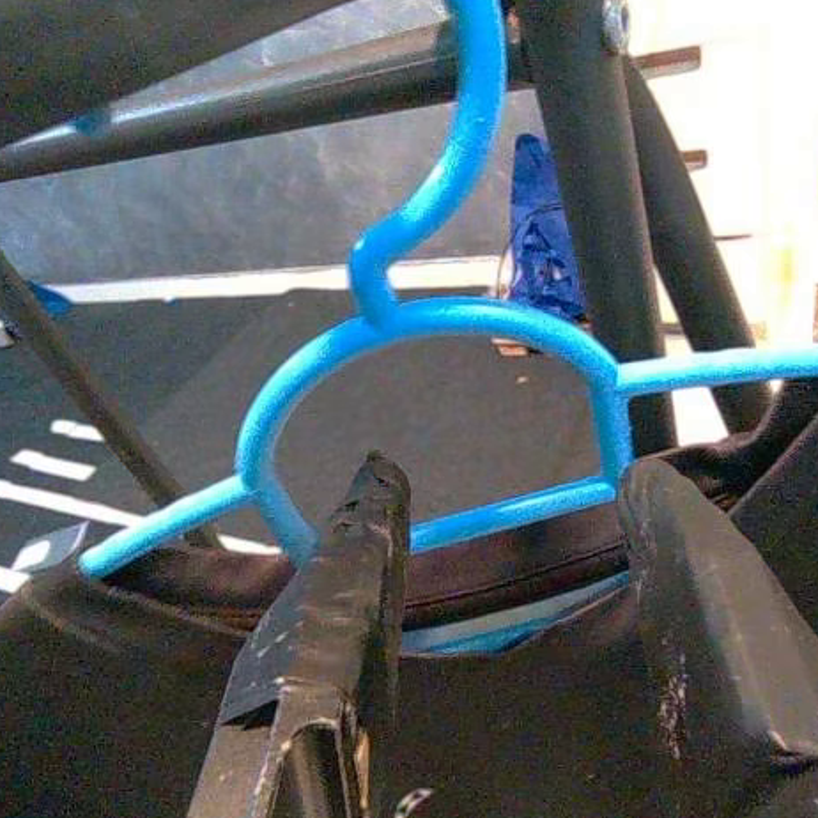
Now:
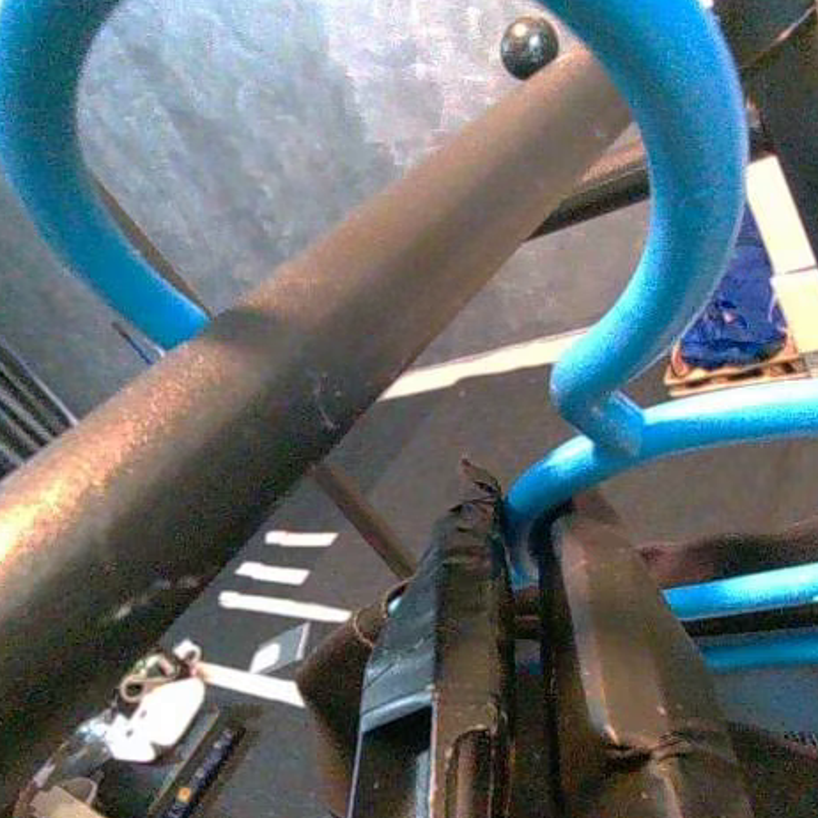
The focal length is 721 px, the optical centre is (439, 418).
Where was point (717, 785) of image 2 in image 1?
on the gripper
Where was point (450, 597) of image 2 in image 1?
on the gripper
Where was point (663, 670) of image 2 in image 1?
on the gripper
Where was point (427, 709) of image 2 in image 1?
on the gripper
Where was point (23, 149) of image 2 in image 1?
out of view
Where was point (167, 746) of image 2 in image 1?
out of view
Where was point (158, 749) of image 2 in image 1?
out of view
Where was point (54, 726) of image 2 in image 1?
on the gripper
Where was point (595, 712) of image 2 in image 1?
on the gripper
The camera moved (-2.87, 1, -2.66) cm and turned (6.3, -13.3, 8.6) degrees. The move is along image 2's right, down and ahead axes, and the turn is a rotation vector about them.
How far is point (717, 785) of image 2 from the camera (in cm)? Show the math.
Same point in image 1: it moves with the camera, so can't triangulate
Depth by eye ≈ 5.7 cm
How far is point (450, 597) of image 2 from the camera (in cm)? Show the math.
Same point in image 1: it moves with the camera, so can't triangulate
Depth by eye ≈ 7.7 cm
